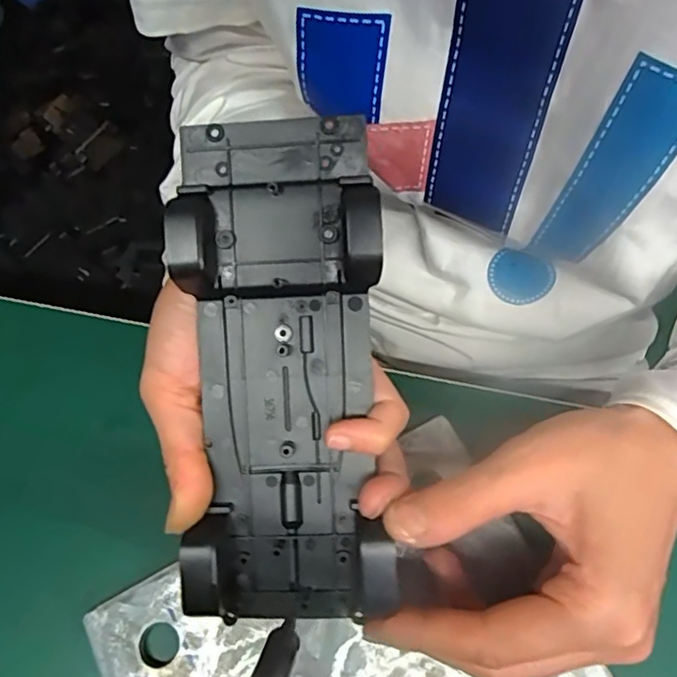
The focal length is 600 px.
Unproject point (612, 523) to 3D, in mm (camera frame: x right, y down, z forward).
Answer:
(96, 65, 209)

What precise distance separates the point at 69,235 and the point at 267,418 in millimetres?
752

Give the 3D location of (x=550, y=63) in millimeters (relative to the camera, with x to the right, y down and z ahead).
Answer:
(81, -105, 229)

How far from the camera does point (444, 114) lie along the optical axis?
0.845 feet

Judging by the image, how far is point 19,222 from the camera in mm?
884

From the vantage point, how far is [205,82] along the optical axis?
0.338 m

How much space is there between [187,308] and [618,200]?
18.6cm

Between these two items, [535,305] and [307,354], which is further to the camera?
[535,305]

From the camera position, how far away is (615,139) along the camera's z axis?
233 millimetres

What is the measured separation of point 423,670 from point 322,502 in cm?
9.5

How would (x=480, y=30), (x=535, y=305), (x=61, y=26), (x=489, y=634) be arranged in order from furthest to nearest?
1. (x=61, y=26)
2. (x=535, y=305)
3. (x=480, y=30)
4. (x=489, y=634)

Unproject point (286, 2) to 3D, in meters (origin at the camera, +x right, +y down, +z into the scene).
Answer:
(-0.021, -0.134, 0.238)

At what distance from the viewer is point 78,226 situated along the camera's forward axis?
86.7cm

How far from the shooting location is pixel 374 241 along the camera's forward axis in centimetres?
21.7

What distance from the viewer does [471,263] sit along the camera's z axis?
365 millimetres

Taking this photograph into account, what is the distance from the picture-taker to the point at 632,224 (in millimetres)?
266

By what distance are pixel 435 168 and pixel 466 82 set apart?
0.043 metres

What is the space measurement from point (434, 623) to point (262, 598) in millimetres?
66

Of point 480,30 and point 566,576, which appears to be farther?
point 480,30

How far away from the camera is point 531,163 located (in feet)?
0.866

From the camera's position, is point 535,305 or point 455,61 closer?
point 455,61

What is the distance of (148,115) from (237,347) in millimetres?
753

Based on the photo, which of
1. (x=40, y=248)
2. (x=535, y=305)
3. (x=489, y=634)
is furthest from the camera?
(x=40, y=248)
